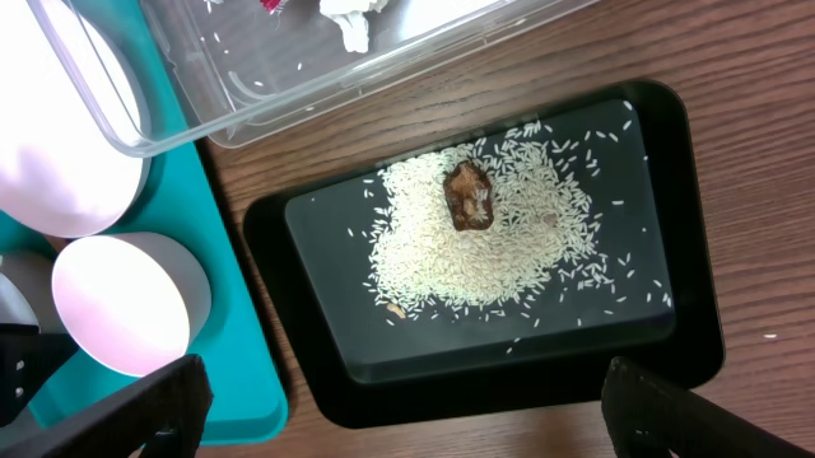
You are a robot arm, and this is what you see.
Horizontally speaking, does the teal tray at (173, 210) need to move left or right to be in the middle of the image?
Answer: Right
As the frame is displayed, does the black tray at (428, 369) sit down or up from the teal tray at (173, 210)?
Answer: Down
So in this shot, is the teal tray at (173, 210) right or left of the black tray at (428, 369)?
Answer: Left
